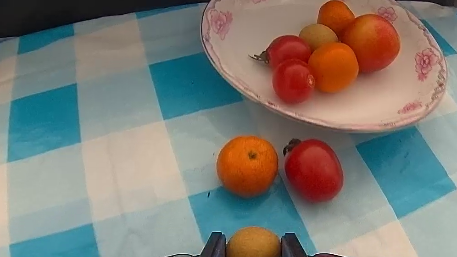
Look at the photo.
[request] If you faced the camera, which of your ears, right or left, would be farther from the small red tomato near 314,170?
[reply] Right
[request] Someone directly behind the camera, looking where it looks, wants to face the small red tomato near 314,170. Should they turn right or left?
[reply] Right
